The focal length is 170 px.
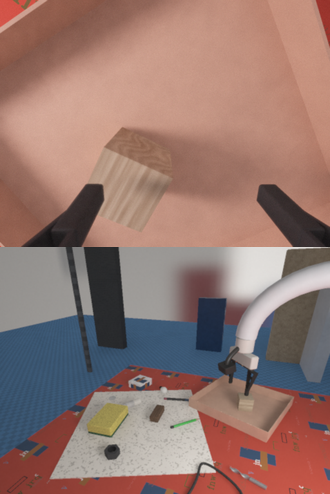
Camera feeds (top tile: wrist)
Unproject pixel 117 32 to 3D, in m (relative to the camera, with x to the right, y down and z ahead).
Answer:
(-0.033, -0.063, 0.115)

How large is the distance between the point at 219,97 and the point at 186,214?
0.355 ft

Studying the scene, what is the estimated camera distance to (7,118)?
0.422 feet

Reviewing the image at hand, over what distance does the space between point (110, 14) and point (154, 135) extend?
0.090 meters

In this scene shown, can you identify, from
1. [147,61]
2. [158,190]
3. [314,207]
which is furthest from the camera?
[314,207]

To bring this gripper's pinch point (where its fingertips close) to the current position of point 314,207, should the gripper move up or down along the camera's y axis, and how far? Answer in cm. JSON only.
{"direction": "down", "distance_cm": 4.1}

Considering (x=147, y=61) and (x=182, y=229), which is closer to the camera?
(x=147, y=61)

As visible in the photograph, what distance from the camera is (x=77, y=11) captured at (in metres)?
0.105

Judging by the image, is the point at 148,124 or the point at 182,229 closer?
the point at 148,124

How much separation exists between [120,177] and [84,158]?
0.194ft

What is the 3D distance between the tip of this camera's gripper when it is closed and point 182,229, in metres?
0.096

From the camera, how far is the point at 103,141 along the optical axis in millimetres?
134

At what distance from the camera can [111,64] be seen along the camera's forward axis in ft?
0.394

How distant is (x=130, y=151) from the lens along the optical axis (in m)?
0.100

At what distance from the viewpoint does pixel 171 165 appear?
0.360 feet

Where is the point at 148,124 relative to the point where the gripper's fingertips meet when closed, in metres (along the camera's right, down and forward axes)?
(-0.021, -0.034, 0.046)

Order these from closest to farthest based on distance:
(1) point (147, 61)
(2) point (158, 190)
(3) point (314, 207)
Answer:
(2) point (158, 190)
(1) point (147, 61)
(3) point (314, 207)

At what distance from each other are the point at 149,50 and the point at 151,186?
91 mm

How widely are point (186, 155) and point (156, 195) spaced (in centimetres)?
4.9

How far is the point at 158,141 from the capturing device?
135 millimetres

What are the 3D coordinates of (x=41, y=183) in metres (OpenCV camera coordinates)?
(-0.106, 0.051, 0.142)

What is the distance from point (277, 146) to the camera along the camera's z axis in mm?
137

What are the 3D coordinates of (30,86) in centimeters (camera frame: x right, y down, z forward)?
(-9.9, -2.7, 12.3)

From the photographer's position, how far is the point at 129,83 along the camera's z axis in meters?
0.123

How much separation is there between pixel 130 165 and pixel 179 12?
10.4 cm

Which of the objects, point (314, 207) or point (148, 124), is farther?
point (314, 207)
